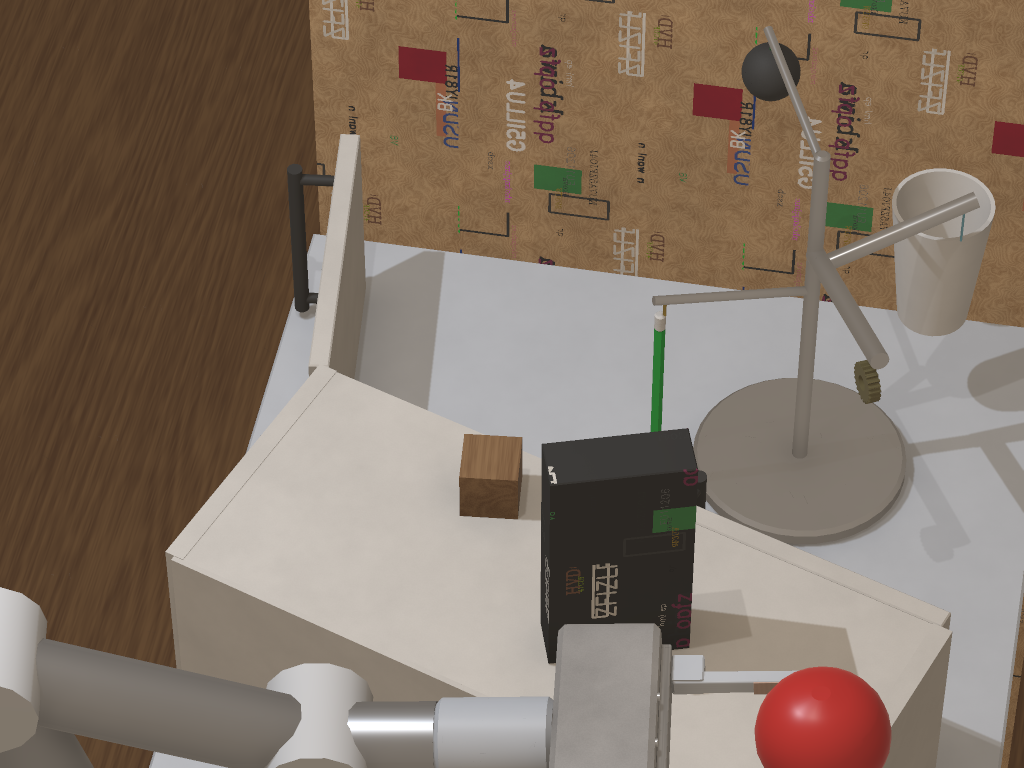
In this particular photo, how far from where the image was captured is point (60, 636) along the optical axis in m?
3.887

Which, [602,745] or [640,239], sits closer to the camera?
[602,745]

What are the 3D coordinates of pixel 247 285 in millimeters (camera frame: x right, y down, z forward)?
(-272, -101, 4203)

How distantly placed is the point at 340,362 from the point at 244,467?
0.570 feet

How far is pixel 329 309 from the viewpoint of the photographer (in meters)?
2.783

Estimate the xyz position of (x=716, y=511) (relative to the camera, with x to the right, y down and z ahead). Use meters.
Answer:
(0.143, 0.089, 2.866)

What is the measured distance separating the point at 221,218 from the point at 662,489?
1.862m

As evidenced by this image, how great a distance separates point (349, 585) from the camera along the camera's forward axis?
8.586 ft

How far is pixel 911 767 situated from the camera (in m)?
2.630

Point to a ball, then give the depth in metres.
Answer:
(768, 72), 2.737 metres

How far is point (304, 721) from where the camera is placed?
2323 mm

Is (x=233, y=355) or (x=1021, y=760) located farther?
(x=233, y=355)

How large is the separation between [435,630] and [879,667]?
281 mm

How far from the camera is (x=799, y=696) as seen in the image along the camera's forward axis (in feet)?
7.531

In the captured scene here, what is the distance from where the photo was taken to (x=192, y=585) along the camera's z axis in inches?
103.89

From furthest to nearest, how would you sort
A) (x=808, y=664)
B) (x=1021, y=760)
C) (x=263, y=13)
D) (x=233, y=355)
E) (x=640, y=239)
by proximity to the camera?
(x=263, y=13), (x=233, y=355), (x=1021, y=760), (x=640, y=239), (x=808, y=664)

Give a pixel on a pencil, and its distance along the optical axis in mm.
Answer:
[658, 371], 2779 mm

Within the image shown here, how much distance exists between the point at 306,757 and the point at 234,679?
388 millimetres

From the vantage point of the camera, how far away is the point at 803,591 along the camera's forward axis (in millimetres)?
2613
